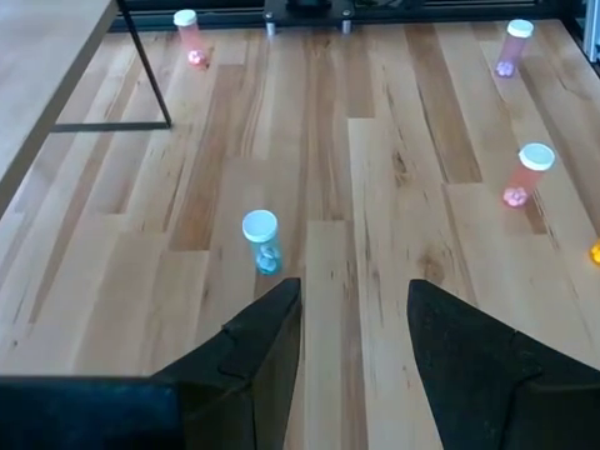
**Question:** Distance from pixel (x=561, y=361) to the pale blue-green bottle at (x=260, y=240), in m? Round it. Digits only.
**Answer:** 0.26

**Question:** From the viewpoint of this shot, is the pale blue-green bottle at (x=260, y=240) under 0.71 m away? (yes/no)
**Answer:** yes

**Question:** delta depth pixel (x=364, y=308) vs pixel (x=584, y=371), in m? Round it. Digits only.
**Answer:** 0.27

**Question:** Tell me which of pixel (x=561, y=361) and pixel (x=578, y=349) sits nearer to the lens.
**Answer:** pixel (x=561, y=361)

**Question:** What is the Euclidean distance between pixel (x=584, y=371) and pixel (x=464, y=131), in m? Round it. Digits only.
**Answer:** 0.42

**Question:** Give me the range from the camera to pixel (x=43, y=165). In m, please. Round it. Digits only.
**Answer:** 0.45

**Question:** Judging by depth only, is pixel (x=534, y=370) nearer to the viewer than pixel (x=464, y=131)? (yes/no)
**Answer:** yes

